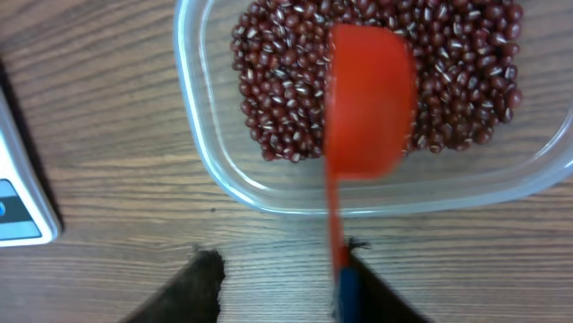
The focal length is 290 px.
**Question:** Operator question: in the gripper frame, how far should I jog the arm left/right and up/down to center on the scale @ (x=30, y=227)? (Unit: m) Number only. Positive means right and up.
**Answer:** (-0.209, -0.077)

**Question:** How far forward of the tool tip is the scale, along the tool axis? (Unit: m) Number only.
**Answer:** 0.119

